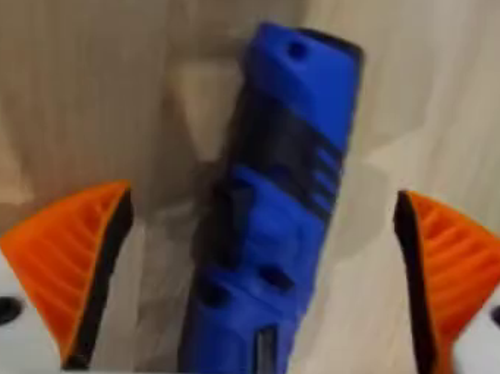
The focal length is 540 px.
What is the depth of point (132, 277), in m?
0.223
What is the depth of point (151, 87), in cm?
19.2
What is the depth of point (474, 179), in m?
0.271
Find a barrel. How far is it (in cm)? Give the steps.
Position in the image: (273, 214)
Edge pixels: (207, 218), (322, 247)
Size in the image = √((322 - 207)² + (247 - 218)²) = 119 px
Real size ≈ 4.4 cm
Distance from the camera = focal length × real size / size in the image = 540 × 4.4 / 119 = 20.0 cm
